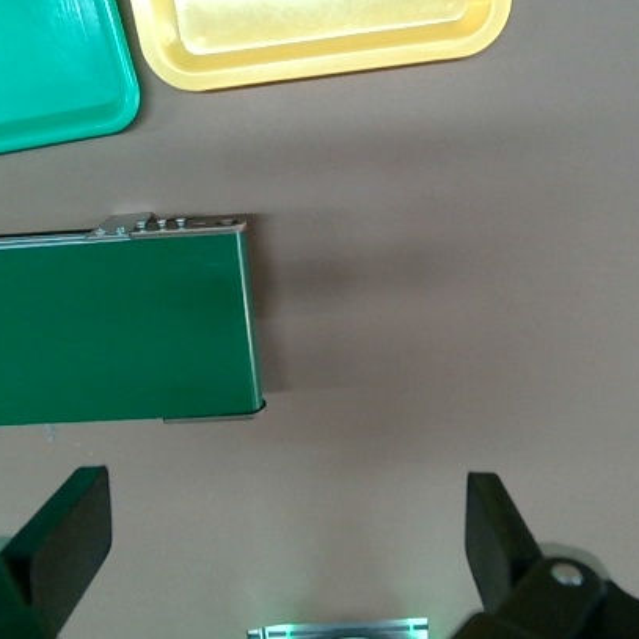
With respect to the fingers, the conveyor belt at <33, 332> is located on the left.
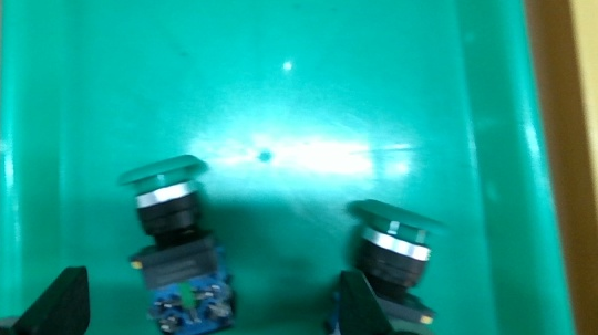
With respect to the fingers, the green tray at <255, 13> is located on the right.
